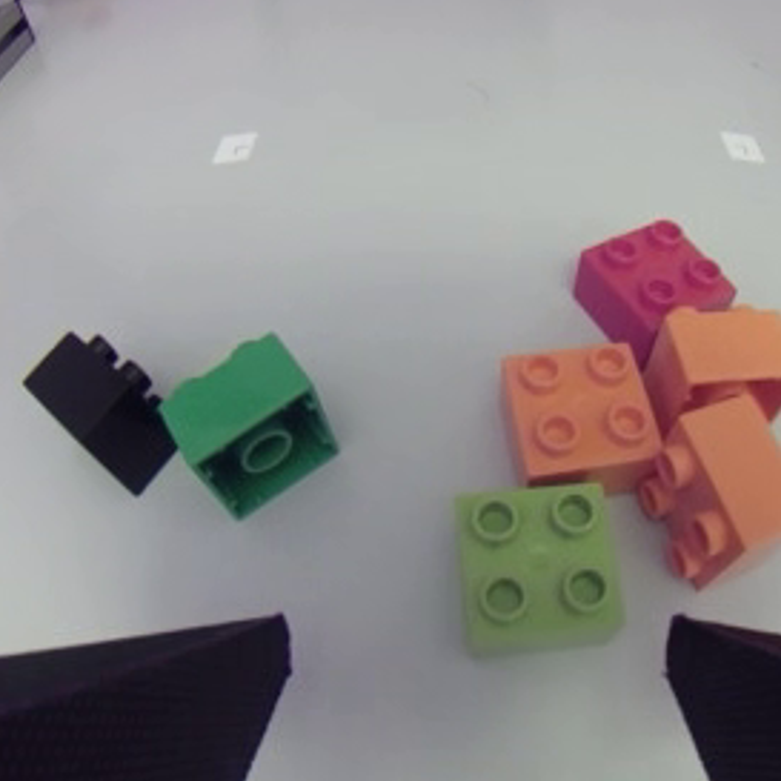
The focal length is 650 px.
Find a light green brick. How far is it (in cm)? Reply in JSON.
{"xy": [536, 559], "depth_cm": 12.9}
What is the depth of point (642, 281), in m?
0.157
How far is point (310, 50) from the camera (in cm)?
25.5
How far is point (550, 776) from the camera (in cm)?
12.8
